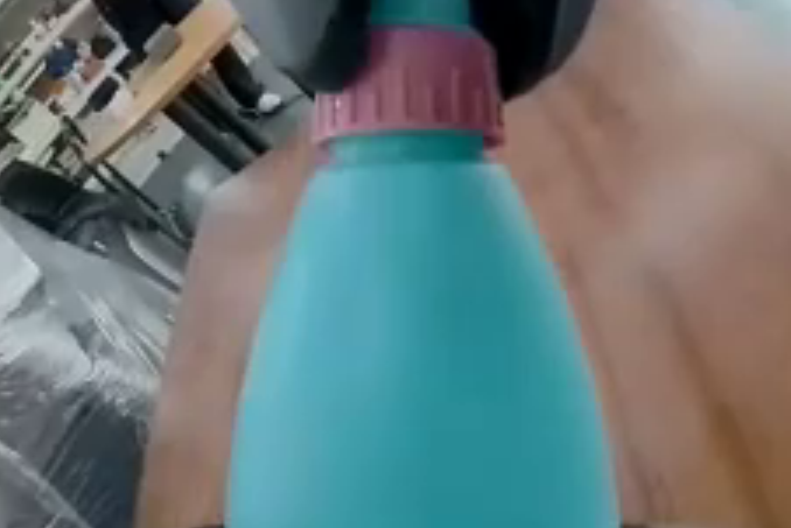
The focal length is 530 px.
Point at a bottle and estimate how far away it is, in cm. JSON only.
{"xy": [421, 515], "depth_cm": 6.0}
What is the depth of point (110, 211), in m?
1.32
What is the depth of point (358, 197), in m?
0.07
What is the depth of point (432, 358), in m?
0.06
